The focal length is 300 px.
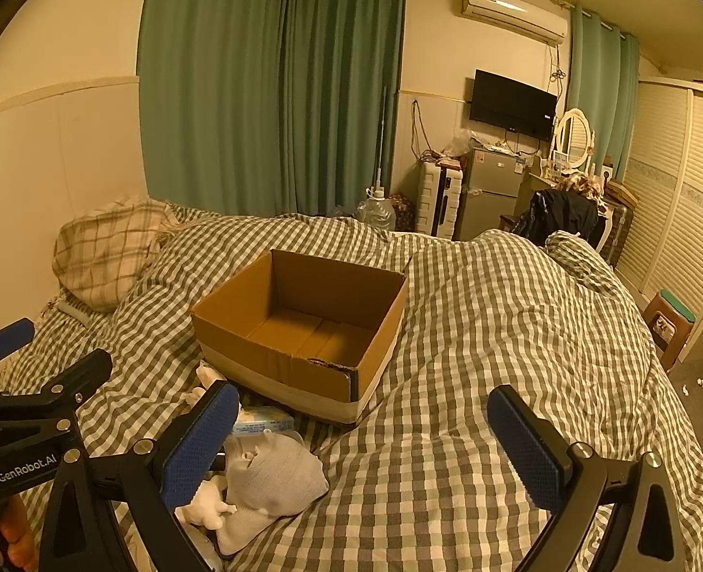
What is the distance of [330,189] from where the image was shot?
2.026 meters

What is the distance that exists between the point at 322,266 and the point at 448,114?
207.5 centimetres

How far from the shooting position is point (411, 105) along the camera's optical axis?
192.1 cm

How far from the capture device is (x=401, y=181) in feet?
7.277

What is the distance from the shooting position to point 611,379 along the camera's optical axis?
245 millimetres

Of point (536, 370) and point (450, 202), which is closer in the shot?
point (536, 370)

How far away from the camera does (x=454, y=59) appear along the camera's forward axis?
1.652 m

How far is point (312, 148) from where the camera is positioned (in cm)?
176.6

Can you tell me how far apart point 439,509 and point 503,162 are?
1.869 meters

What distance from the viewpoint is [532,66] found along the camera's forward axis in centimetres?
145.2

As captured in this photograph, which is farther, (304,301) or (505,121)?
(505,121)

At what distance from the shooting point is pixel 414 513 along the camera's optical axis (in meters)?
0.161

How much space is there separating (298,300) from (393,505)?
1.041ft

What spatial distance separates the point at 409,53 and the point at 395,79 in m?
0.379

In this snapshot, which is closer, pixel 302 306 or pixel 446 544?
pixel 446 544

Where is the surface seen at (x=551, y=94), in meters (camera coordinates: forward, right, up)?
(1.501, 1.450, 1.436)

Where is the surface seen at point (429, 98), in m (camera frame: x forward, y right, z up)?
(1.858, 0.559, 1.395)
